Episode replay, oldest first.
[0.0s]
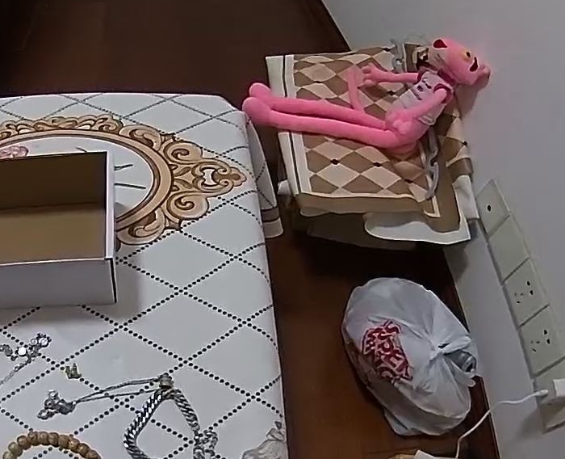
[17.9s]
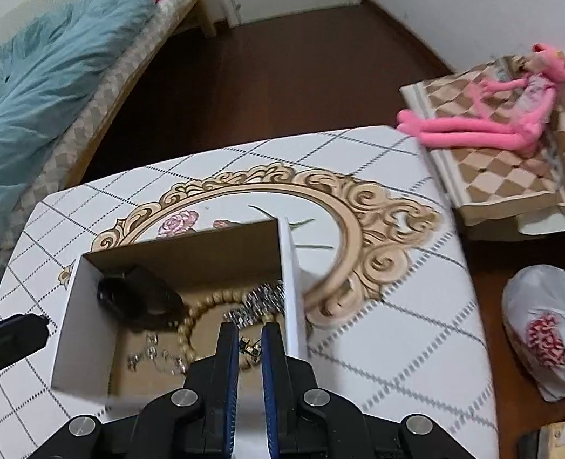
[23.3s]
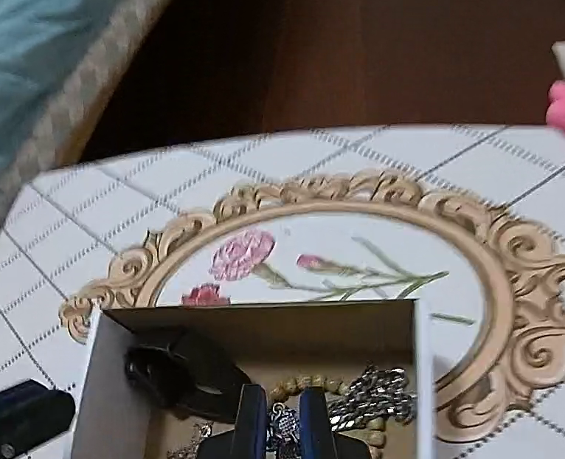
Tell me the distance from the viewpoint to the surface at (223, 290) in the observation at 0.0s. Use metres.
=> 0.447 metres
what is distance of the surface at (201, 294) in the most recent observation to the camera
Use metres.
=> 0.318 metres
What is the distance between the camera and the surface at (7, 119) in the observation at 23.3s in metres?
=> 0.476 metres
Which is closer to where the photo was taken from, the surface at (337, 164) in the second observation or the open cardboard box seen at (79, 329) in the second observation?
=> The open cardboard box seen at (79, 329) in the second observation
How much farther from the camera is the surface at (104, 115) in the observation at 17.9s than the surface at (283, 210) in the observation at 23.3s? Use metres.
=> 0.350 metres
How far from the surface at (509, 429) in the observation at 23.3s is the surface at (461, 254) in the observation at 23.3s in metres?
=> 0.116 metres
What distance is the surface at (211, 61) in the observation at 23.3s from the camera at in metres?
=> 1.331 metres
